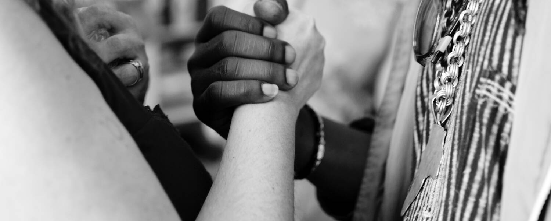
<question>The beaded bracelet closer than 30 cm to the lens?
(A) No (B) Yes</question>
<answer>A</answer>
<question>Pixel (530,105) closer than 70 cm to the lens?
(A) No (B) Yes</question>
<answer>B</answer>
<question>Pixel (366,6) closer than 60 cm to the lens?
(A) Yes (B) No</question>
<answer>B</answer>
